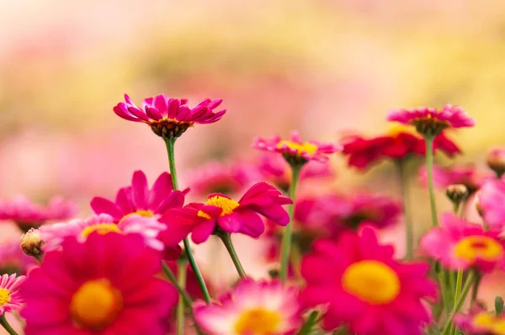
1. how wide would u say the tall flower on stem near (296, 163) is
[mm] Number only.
27
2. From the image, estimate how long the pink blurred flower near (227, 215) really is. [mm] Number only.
39
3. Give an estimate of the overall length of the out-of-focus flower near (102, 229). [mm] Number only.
34
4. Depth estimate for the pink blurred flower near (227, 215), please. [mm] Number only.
266
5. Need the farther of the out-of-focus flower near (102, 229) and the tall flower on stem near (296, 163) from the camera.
tall flower on stem
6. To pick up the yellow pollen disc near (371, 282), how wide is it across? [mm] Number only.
15
